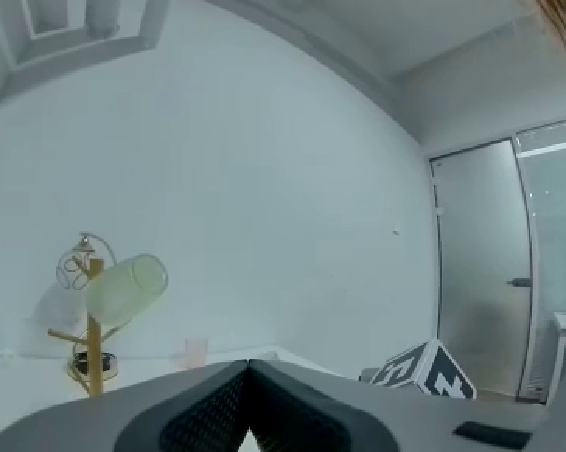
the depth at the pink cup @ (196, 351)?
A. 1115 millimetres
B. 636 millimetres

B

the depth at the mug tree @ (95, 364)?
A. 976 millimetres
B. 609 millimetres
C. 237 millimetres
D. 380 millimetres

C

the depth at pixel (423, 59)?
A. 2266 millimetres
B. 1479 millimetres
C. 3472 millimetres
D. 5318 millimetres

A

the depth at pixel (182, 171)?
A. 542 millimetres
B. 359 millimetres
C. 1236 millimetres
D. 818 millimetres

D

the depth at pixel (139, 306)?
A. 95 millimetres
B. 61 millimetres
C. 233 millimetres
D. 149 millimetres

C

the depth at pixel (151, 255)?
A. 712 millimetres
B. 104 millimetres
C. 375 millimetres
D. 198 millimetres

A

